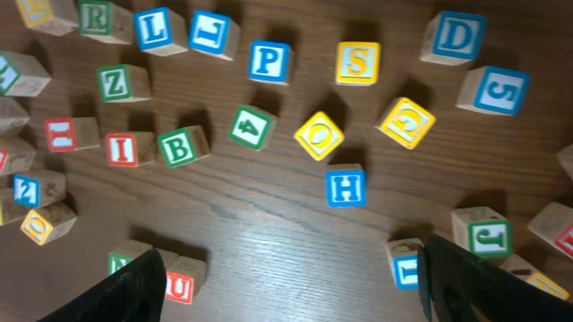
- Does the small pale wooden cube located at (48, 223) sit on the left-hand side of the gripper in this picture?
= Yes.
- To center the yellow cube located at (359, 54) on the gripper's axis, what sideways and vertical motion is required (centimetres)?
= 5.6 right, then 5.3 up
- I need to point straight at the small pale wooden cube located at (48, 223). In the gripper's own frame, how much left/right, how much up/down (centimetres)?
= 24.0 left, then 10.9 down
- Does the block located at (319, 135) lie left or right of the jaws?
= right
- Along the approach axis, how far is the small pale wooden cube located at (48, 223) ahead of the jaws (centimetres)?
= 16.5
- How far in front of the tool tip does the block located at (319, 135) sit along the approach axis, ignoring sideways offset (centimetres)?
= 14.8
